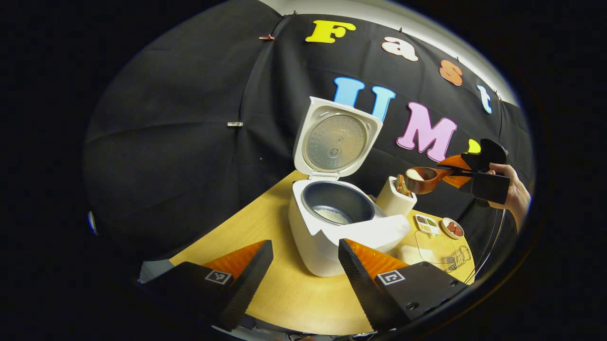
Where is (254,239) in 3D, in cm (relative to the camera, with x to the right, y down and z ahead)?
(-14.1, 21.0, 37.4)

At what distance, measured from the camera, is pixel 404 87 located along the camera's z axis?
55.6 cm

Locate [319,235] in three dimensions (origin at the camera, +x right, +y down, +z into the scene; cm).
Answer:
(2.4, 11.7, 23.6)

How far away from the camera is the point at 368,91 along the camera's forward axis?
64.4 cm

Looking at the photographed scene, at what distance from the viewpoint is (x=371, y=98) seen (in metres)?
0.66

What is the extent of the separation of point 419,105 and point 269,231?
968 millimetres

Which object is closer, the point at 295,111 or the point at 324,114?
the point at 324,114

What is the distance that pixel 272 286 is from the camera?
0.25m

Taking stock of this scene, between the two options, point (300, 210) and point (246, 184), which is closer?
point (300, 210)

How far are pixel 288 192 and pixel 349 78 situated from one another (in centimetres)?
75.6

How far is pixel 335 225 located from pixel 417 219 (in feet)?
1.95

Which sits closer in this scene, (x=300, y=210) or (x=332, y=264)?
(x=332, y=264)

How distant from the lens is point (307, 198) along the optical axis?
43.0 cm

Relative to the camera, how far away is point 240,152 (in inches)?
34.90

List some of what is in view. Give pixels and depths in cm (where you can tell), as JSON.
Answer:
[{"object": "rice cooker", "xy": [339, 222]}, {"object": "chopstick holder", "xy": [395, 197], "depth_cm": 49.6}, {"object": "wooden spoon", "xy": [421, 179]}]

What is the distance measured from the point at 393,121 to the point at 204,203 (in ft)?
3.95

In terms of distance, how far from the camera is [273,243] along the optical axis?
0.38 metres

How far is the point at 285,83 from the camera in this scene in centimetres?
71.8
